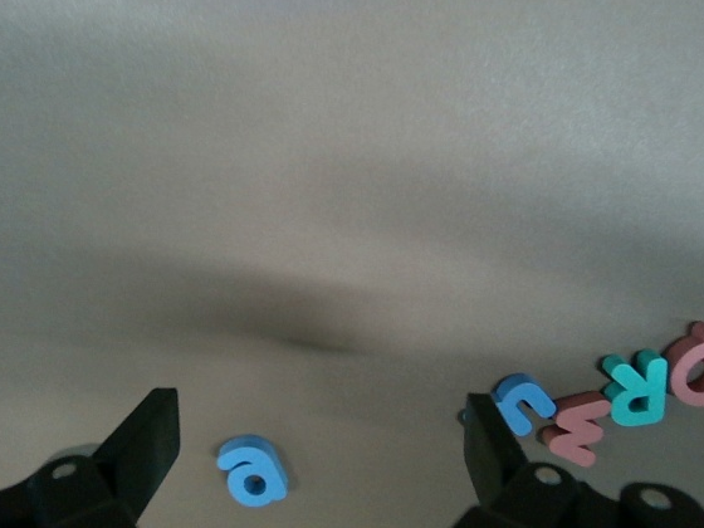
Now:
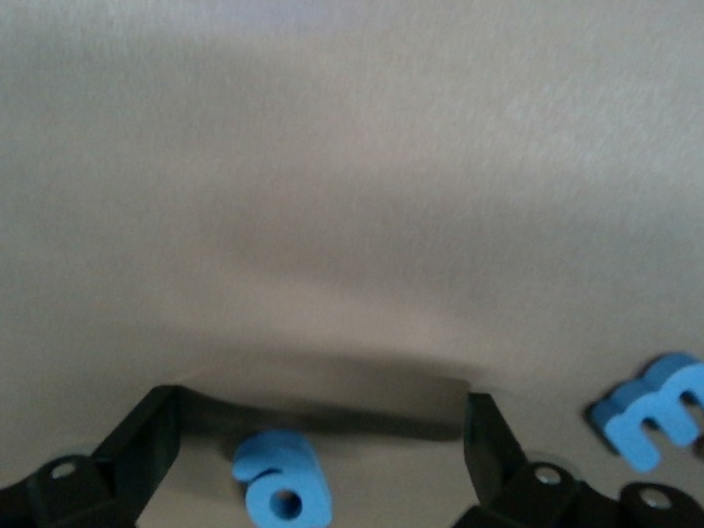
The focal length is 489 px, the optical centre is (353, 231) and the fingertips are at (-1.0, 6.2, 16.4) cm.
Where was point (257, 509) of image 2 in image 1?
[235, 487]
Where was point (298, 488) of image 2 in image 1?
[262, 474]
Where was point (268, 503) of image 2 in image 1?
[242, 483]
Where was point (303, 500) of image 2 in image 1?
[267, 482]
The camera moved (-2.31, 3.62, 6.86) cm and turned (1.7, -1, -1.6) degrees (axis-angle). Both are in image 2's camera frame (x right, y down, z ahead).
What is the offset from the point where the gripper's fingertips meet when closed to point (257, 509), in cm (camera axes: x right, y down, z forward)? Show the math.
In image 1: (235, 487)
Lens distortion: small
With the camera's turn undone = (235, 487) rotated by (-1.7, 1, 1.6) degrees = (235, 501)
Disparity in x = 235 − 257 = -22 px
Pixels from centre = 235 − 353 = -118 px
Depth = (focal length × move right − pixels from centre × move ahead) ÷ disparity = (489 × (-2.31) − (-118) × 6.86) ÷ (-22) = (-1129.59 − (-809.48)) ÷ (-22) = -320.11 ÷ (-22) = 14.6 cm
Right of the camera = (x − centre x) × depth ÷ focal length = (257 − 353) × 14.6 ÷ 489 = -2.9 cm
Down from the camera = (y − centre y) × depth ÷ focal length = (509 − 231) × 14.6 ÷ 489 = 8.3 cm
From the fingertips = (right, down, depth) − fingertips = (-2.9, 8.3, 14.6) − (-1.0, 6.2, 16.4) = (-1.9, 2.1, -1.8) cm
Between the fingers? no
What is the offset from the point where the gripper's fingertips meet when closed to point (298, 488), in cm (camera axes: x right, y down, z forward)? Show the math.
In image 1: (262, 474)
Lens distortion: small
With the camera's turn undone = (262, 474) rotated by (-1.7, 1, 1.6) degrees = (262, 489)
Disparity in x = 262 − 298 = -36 px
Pixels from centre = 262 − 353 = -91 px
Depth = (focal length × move right − pixels from centre × move ahead) ÷ disparity = (489 × (-2.31) − (-91) × 6.86) ÷ (-36) = (-1129.59 − (-624.26)) ÷ (-36) = -505.33 ÷ (-36) = 14.0 cm
Right of the camera = (x − centre x) × depth ÷ focal length = (298 − 353) × 14.0 ÷ 489 = -1.6 cm
Down from the camera = (y − centre y) × depth ÷ focal length = (488 − 231) × 14.0 ÷ 489 = 7.4 cm
From the fingertips = (right, down, depth) − fingertips = (-1.6, 7.4, 14.0) − (-1.0, 6.2, 16.4) = (-0.6, 1.2, -2.4) cm
Between the fingers? maybe
